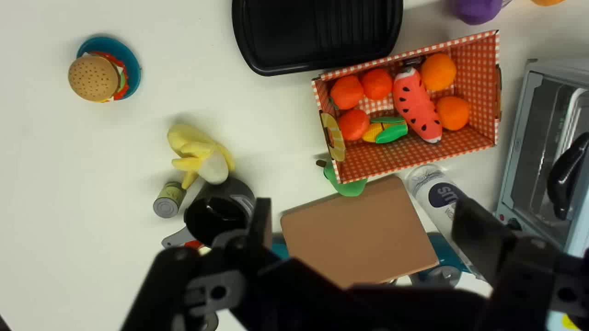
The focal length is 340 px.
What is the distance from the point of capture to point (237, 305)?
11.6 centimetres

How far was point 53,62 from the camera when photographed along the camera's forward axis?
0.540 meters

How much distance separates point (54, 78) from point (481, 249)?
0.651m

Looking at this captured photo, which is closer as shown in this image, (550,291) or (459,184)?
(550,291)

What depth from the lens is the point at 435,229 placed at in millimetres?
715

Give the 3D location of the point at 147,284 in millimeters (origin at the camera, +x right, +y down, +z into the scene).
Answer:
(-42, 33, 95)

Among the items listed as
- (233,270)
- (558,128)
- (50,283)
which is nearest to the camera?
(233,270)

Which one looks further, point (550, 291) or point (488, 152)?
point (488, 152)

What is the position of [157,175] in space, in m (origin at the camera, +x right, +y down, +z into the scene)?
(-0.262, 0.016, 0.636)

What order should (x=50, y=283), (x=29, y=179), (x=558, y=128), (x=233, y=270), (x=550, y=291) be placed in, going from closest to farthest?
(x=550, y=291) → (x=233, y=270) → (x=558, y=128) → (x=29, y=179) → (x=50, y=283)

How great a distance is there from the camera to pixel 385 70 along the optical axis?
21.49 inches

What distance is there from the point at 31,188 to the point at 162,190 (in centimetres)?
25.1

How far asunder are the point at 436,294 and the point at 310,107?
0.523 metres

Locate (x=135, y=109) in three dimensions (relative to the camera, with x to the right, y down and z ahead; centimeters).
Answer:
(-27.5, -10.0, 58.1)

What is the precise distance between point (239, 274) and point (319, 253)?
53.7 centimetres

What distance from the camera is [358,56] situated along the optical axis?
54.6 centimetres

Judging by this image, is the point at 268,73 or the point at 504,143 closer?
the point at 268,73

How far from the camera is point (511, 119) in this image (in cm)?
62.7

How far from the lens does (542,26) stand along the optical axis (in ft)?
1.841

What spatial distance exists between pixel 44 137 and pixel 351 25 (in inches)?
21.98

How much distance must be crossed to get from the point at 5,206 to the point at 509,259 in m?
0.827

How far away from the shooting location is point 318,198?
67.9 cm

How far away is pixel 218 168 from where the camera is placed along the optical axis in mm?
580
